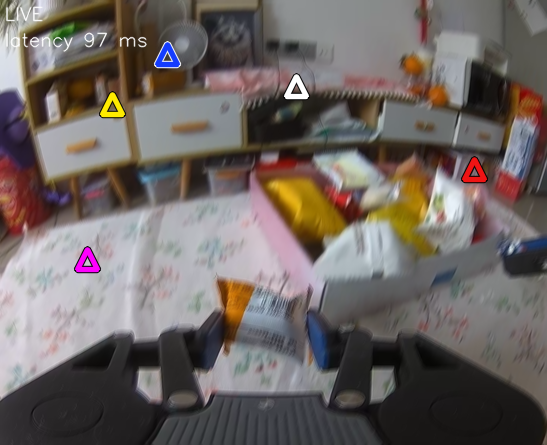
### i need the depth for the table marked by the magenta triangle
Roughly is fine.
271mm

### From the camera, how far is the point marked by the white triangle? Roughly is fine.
943mm

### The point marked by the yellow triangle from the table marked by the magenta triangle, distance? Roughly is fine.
772mm

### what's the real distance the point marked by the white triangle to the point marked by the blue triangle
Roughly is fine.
487mm

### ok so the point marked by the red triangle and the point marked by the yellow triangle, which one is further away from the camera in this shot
the point marked by the red triangle

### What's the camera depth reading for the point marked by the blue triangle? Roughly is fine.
864mm

